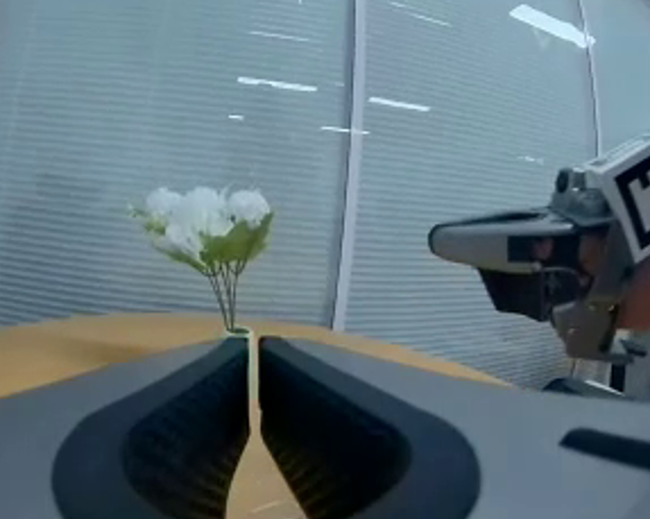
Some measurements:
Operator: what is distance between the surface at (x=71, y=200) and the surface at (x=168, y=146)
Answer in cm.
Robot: Approximately 29.1 cm.
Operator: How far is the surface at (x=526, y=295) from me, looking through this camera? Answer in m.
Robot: Estimated at 0.285 m.
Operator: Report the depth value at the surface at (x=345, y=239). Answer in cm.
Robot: The surface at (x=345, y=239) sits about 93.2 cm away.
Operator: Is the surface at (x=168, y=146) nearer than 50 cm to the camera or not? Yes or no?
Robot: no
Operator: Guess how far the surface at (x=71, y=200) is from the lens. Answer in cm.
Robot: Depth: 69.7 cm.
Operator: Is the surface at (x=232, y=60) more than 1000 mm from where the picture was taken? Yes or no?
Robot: no
